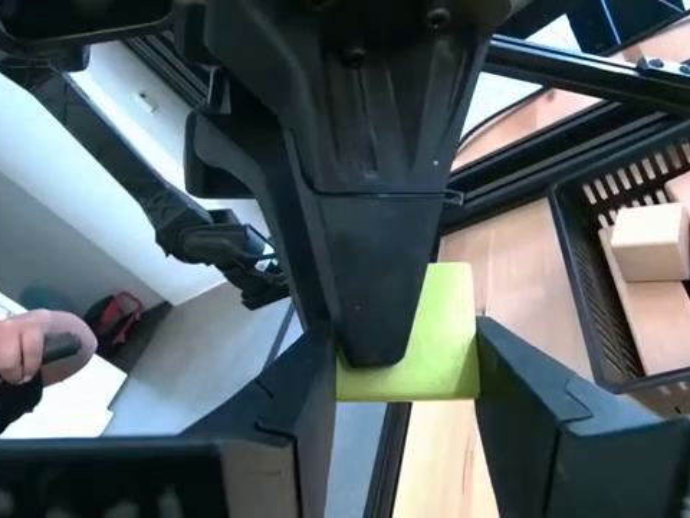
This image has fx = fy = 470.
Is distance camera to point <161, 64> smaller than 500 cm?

yes

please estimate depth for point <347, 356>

about 10 cm

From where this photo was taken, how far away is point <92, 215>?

about 305 cm

